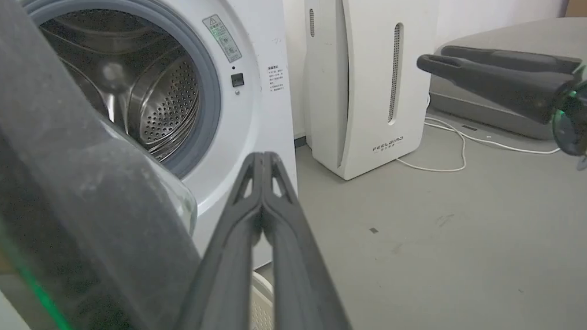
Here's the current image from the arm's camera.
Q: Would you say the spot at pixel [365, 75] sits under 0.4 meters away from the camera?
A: No
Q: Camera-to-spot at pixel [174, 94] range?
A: 0.77 meters
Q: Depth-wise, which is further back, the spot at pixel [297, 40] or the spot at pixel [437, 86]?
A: The spot at pixel [437, 86]
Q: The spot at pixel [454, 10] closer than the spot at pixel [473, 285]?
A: No
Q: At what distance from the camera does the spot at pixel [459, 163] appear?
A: 1.06 meters
